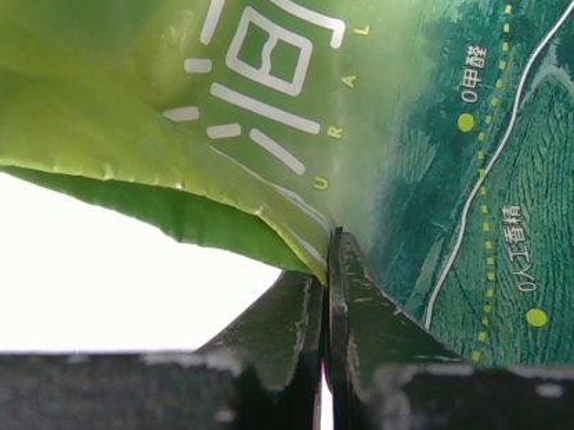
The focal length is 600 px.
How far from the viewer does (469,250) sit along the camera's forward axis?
152 mm

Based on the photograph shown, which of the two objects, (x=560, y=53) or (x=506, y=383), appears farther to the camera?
(x=560, y=53)

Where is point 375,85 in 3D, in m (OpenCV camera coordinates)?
(0.023, -0.034, 0.154)

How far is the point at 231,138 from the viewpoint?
0.15 meters

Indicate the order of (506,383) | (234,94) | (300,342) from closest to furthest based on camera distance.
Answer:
(506,383)
(300,342)
(234,94)

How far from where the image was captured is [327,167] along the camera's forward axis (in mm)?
152

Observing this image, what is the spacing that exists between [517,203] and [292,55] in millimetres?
72

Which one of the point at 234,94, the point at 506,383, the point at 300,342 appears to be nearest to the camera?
the point at 506,383

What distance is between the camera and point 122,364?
36 millimetres

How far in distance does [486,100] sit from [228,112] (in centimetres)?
6.8

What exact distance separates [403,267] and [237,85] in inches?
2.43

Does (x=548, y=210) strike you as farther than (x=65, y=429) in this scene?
Yes

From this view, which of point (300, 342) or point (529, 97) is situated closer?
point (300, 342)

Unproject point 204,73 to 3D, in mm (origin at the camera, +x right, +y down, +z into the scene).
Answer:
(-20, -35, 146)

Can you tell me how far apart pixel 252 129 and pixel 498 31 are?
7.2 cm

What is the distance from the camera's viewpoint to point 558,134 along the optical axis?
0.16m

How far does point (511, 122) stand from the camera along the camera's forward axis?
156 mm

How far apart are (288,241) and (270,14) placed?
2.46 inches

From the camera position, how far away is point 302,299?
0.10 metres

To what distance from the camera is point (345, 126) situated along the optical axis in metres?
0.15

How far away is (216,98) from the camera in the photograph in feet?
0.48

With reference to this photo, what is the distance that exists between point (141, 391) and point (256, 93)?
12.2cm

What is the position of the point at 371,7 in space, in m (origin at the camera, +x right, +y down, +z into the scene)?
(0.023, -0.056, 0.155)
